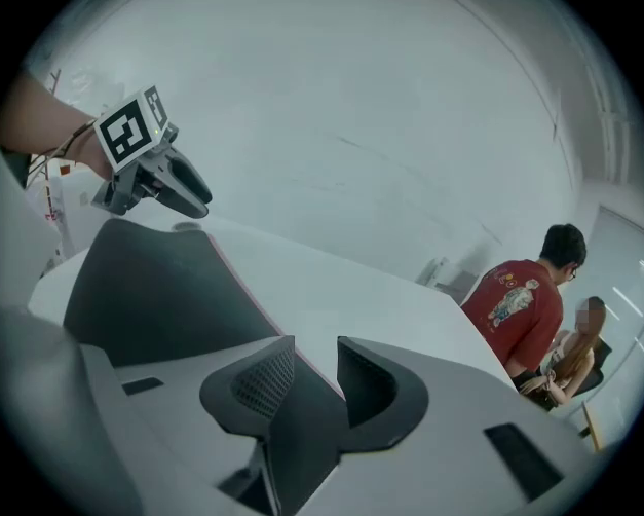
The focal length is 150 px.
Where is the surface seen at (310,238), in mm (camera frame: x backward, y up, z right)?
(-531, 66, -39)

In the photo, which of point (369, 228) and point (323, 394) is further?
point (369, 228)

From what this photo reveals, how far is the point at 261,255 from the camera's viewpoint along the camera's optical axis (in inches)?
12.63

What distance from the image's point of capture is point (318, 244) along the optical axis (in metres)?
0.540

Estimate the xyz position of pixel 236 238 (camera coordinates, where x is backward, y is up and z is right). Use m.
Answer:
(-0.346, 0.046, -0.206)

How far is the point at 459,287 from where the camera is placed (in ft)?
2.073

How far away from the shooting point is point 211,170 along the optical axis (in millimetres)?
411

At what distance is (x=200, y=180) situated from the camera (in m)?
0.207

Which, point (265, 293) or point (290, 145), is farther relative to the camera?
point (290, 145)

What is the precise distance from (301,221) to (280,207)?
8.2cm

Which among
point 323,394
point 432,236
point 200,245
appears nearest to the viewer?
point 323,394

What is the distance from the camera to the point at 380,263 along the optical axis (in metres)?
0.583

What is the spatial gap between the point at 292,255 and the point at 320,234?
0.614 feet

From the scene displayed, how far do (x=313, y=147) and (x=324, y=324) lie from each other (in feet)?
1.527

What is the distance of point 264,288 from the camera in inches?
9.37

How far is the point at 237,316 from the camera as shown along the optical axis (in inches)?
6.80

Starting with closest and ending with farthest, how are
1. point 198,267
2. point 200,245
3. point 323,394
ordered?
point 323,394 < point 198,267 < point 200,245

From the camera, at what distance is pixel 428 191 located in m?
0.456

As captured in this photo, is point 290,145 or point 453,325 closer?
point 453,325

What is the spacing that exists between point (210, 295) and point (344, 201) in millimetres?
439

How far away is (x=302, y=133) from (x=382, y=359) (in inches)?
20.93

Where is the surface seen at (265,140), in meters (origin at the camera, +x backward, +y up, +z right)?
(-0.387, 0.355, -0.170)

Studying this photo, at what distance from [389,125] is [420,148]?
0.410 feet
